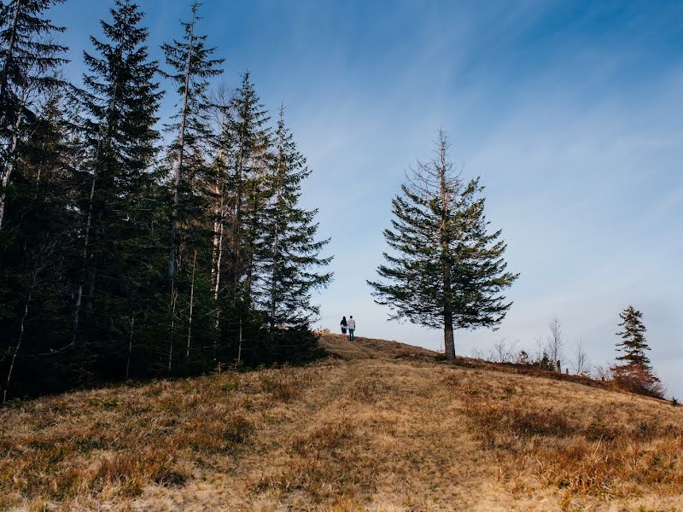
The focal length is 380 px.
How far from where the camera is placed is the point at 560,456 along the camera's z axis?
8459 mm

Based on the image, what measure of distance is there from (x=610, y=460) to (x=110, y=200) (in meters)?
22.5

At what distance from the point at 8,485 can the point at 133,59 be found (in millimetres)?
22789

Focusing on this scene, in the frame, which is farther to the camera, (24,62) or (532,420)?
(24,62)

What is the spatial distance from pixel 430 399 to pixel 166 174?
17.6 meters

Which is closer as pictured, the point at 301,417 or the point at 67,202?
the point at 301,417

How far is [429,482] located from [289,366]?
13.6 meters

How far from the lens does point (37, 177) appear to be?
17.8 meters

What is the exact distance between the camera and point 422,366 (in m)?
22.3

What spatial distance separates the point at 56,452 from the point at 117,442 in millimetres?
1242

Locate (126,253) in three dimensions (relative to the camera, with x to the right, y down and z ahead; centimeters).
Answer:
(-1033, -14, 1854)

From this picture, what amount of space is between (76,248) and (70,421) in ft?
32.2

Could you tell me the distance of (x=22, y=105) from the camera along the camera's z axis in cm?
1667

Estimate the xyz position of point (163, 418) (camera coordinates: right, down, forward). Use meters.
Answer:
(-5.14, 4.71, 11.11)

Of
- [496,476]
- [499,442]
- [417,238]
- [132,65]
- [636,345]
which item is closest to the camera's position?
[496,476]

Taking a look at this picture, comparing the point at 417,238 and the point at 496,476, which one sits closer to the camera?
the point at 496,476

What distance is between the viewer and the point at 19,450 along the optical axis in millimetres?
7966

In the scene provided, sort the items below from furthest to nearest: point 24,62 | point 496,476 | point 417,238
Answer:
1. point 417,238
2. point 24,62
3. point 496,476

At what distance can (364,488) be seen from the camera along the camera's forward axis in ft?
25.0

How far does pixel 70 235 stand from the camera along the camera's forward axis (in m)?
18.8

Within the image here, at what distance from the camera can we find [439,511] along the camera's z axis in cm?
674

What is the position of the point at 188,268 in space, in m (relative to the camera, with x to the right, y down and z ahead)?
(-7.35, 0.60, 18.43)

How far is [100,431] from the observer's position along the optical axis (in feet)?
31.7
